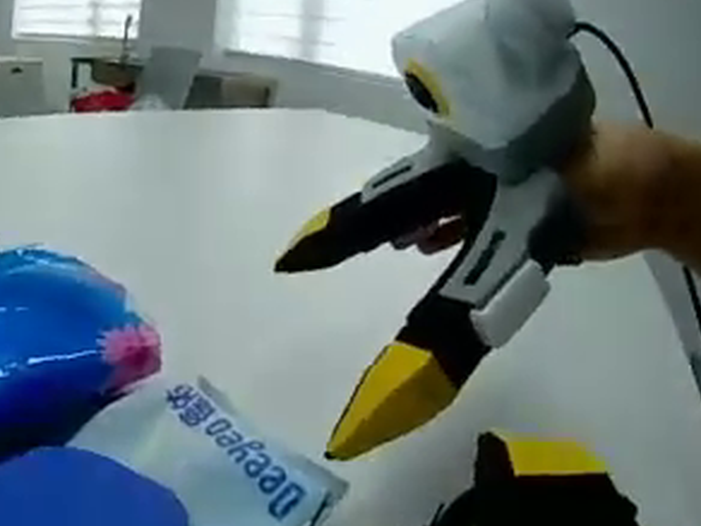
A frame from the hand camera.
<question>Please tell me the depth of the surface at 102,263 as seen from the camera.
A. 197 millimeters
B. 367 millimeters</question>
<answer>B</answer>
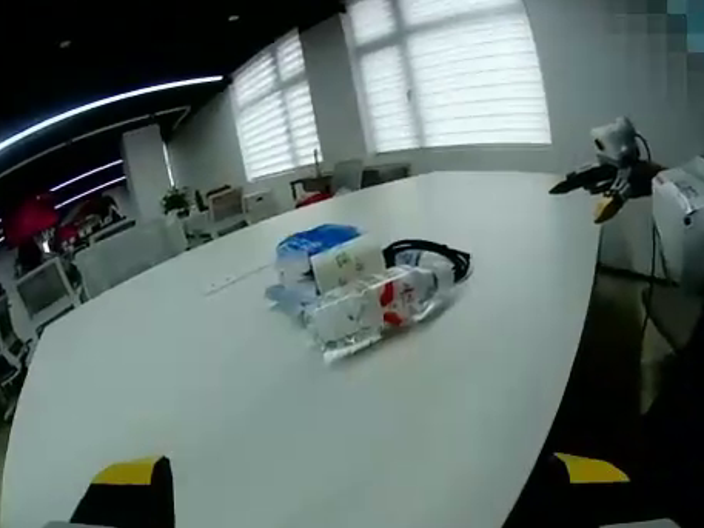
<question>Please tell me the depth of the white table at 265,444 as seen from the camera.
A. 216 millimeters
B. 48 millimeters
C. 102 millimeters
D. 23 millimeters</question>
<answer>A</answer>
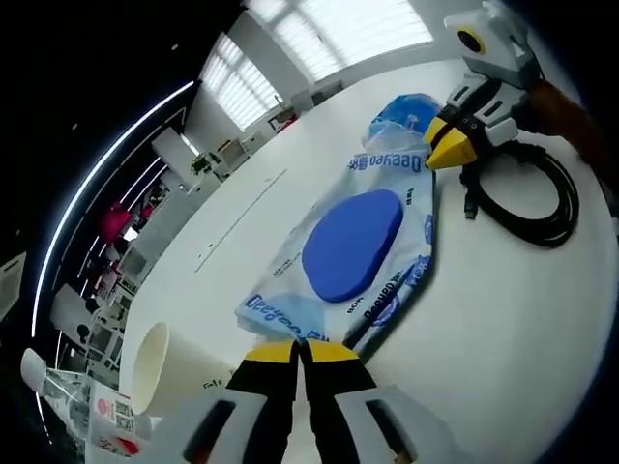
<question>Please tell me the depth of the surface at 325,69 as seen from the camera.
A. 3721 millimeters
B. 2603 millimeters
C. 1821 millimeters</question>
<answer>C</answer>
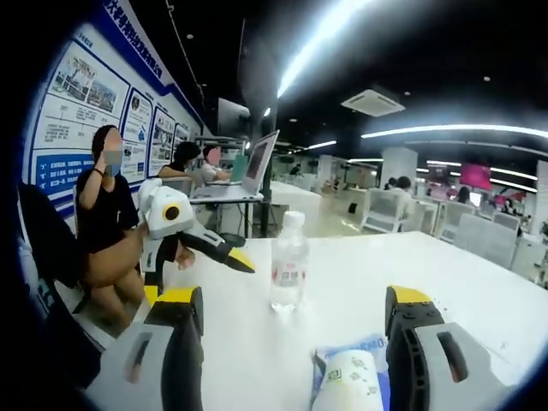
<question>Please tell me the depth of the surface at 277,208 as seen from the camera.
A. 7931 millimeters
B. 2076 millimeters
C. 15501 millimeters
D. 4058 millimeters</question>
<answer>B</answer>
